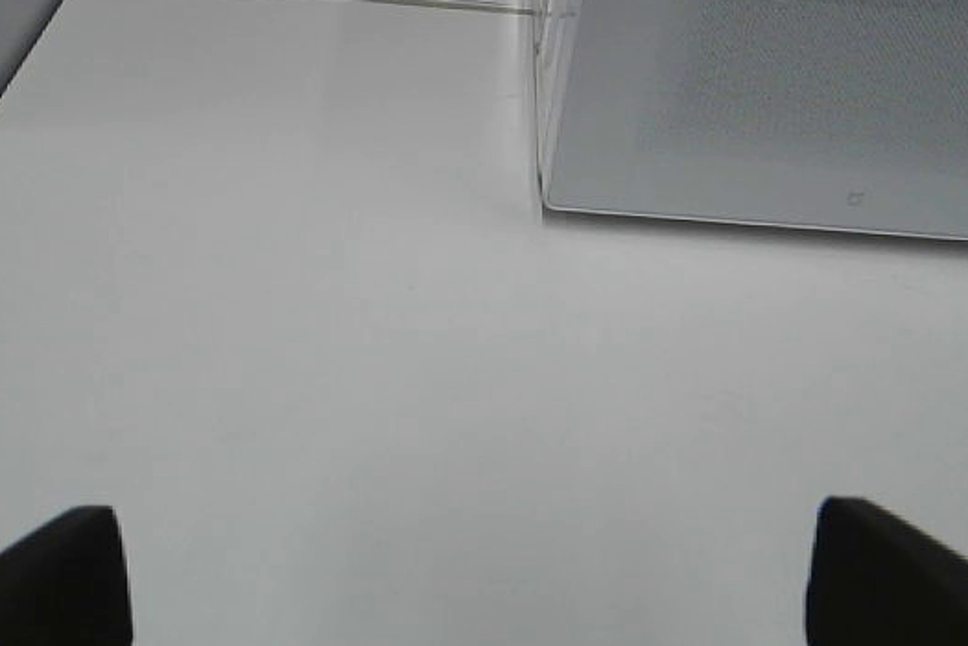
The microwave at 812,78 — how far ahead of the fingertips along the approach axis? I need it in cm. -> 36.1
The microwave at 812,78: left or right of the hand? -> right
